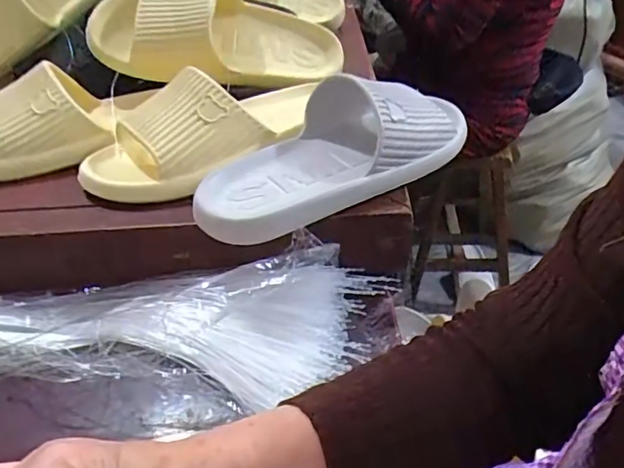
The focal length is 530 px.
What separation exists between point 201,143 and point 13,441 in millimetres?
251

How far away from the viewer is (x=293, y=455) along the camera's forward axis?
0.817 ft

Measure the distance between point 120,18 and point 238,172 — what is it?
0.284 m

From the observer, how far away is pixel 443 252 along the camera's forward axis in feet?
4.604

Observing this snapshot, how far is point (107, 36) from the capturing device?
2.045 feet

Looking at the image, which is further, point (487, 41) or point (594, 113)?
point (594, 113)

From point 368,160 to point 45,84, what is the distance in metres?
0.294

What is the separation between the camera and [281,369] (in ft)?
1.225

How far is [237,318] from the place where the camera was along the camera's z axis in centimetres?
39.9

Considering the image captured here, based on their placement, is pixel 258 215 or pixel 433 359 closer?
pixel 433 359

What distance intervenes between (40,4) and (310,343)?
0.562 m

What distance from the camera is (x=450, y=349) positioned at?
315mm

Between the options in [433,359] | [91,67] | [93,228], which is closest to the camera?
[433,359]

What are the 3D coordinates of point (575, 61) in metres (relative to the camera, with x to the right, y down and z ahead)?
(0.673, -0.442, 1.310)

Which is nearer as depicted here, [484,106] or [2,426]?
[2,426]

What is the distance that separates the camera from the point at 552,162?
59.94 inches

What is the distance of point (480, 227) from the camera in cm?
147.2

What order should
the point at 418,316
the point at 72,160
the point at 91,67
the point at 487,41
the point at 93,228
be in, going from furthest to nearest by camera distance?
the point at 418,316
the point at 487,41
the point at 91,67
the point at 72,160
the point at 93,228

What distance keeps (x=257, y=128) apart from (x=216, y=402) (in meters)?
0.222

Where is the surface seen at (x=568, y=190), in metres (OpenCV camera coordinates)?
(0.777, -0.131, 1.554)

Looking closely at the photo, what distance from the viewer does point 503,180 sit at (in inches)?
58.04

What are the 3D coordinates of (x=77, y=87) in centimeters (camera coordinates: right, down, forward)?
(-23.3, -14.7, 54.4)

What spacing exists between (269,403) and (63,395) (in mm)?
149
